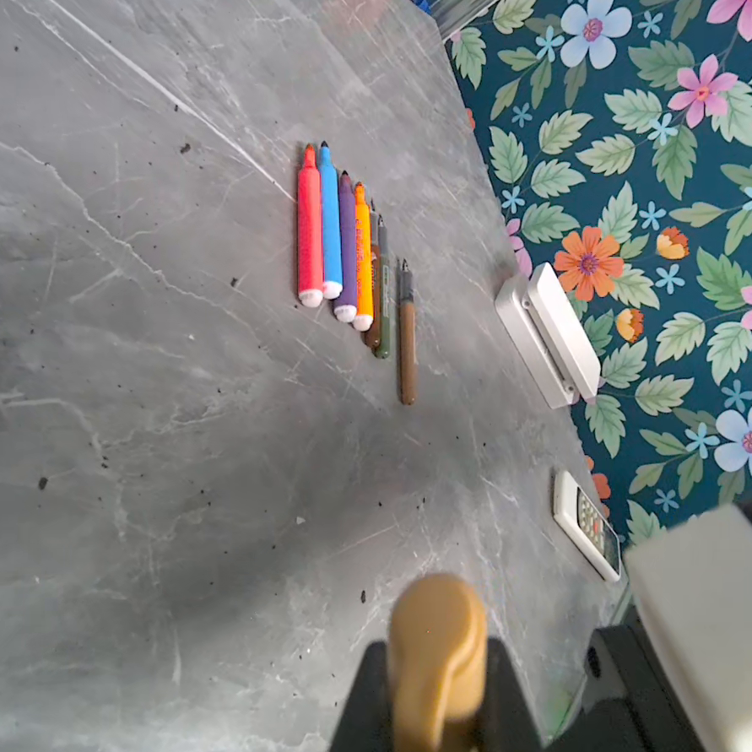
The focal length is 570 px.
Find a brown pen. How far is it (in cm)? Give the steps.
Location: (408, 300)
Edges: (406, 262), (408, 404)
Size in the image = √((408 - 406)² + (404 - 262)²) = 142 px
Physical size ≈ 11.7 cm
Depth = focal length · physical size / size in the image = 570 · 11.7 / 142 = 47.0 cm
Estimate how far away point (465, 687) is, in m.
0.073
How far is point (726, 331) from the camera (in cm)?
66.4
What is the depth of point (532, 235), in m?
0.767
